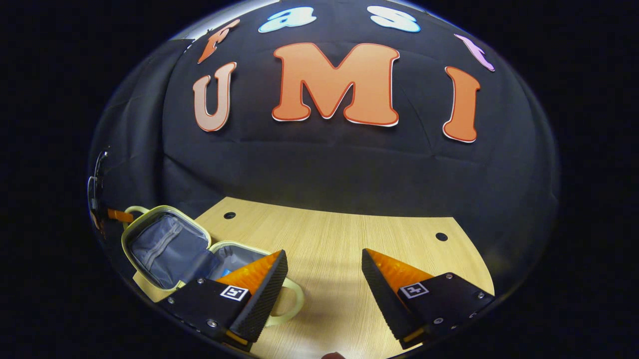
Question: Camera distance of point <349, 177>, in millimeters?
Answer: The distance from the camera to point <349, 177> is 494 mm.

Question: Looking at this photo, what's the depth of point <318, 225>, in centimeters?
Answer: The distance from the camera to point <318, 225> is 53.6 cm.

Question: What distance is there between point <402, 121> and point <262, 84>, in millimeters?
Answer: Straight-line distance, point <402, 121> to point <262, 84>: 422 mm.

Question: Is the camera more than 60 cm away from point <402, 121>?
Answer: No

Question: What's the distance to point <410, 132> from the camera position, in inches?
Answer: The distance from the camera to point <410, 132> is 14.7 in.

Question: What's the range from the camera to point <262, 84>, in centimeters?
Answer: The z-distance from the camera to point <262, 84> is 37.0 cm.

